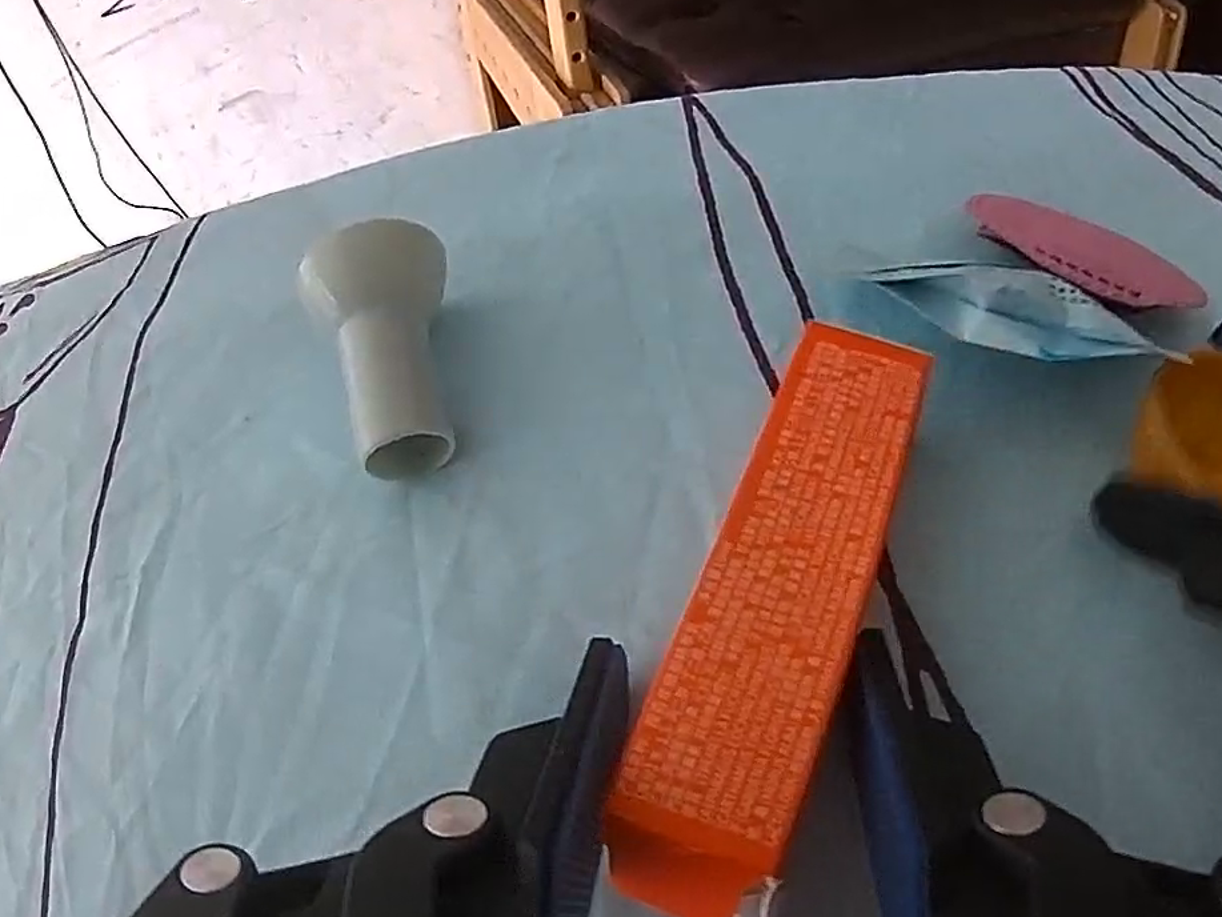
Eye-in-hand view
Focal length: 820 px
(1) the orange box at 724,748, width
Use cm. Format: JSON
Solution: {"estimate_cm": 2.3}
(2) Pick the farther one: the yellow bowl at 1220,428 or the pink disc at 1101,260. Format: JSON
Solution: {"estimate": "pink disc"}
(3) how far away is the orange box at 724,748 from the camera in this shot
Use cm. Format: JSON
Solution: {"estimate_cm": 9.8}
